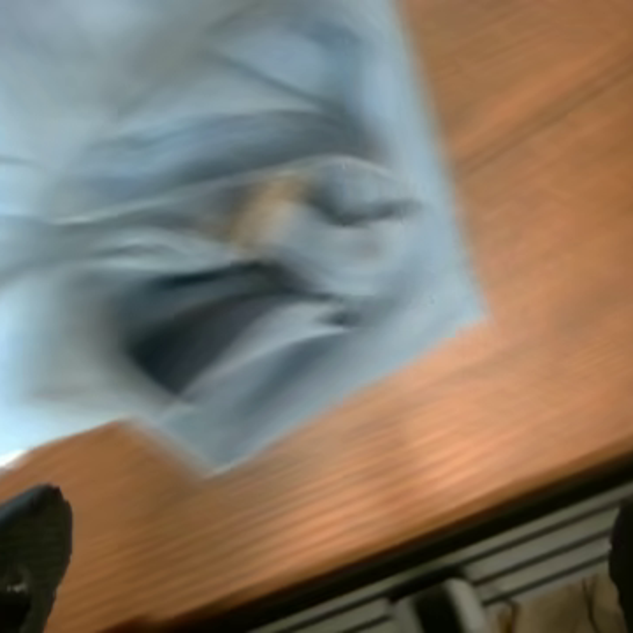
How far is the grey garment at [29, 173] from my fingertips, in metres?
0.180 m
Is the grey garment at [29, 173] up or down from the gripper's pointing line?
up
